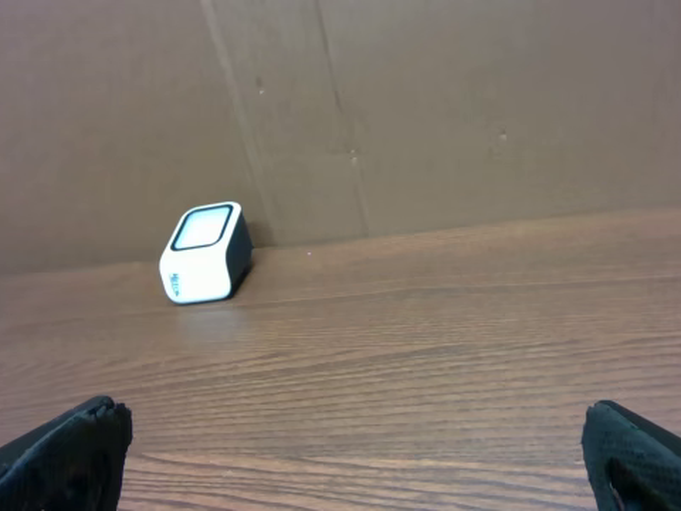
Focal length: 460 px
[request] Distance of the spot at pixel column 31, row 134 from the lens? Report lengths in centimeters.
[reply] 73.8 cm.
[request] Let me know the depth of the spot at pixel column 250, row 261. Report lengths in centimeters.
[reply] 66.7 cm.
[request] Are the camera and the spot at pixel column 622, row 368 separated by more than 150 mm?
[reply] Yes.
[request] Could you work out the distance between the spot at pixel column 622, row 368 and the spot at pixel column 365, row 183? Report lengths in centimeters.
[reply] 38.9 cm.
